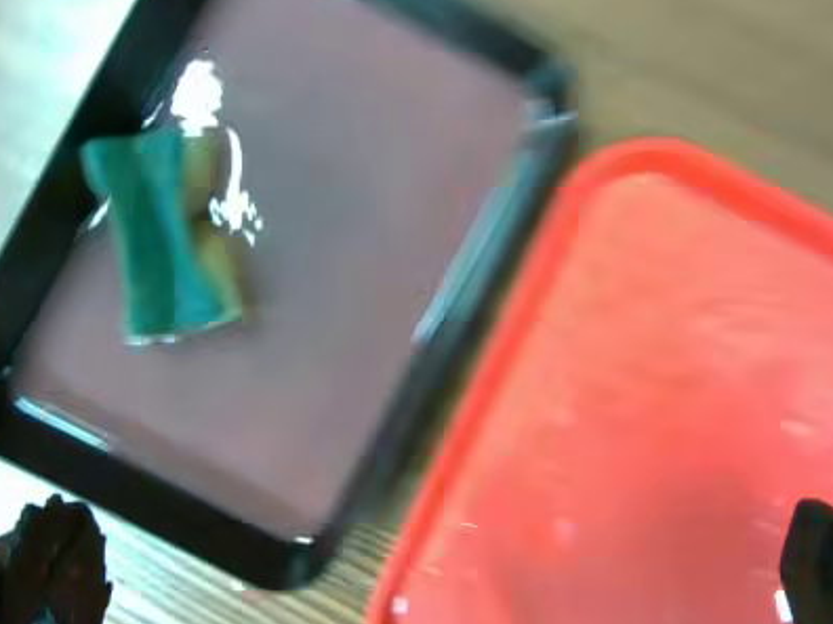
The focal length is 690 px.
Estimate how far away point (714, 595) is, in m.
0.339
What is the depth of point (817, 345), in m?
0.337
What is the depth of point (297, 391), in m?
0.325
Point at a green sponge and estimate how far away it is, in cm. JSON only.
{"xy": [152, 171], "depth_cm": 29.7}
